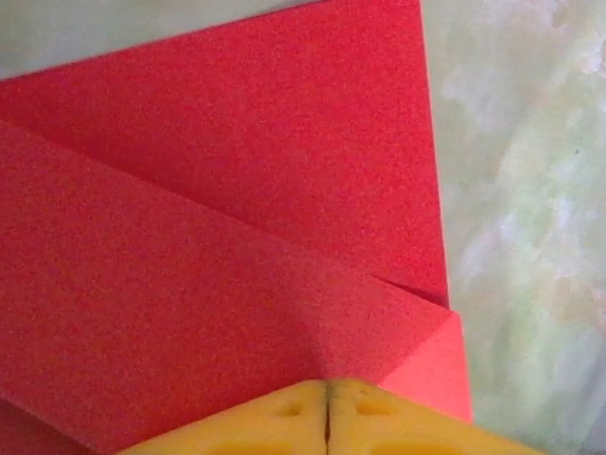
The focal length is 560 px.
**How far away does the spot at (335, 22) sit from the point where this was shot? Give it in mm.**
79 mm.

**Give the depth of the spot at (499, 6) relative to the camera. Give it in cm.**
10.6 cm.

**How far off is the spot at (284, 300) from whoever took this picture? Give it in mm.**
81 mm.

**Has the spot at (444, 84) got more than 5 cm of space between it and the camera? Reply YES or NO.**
YES.

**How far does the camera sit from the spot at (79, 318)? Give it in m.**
0.064 m.

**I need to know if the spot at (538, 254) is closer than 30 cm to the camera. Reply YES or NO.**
YES.

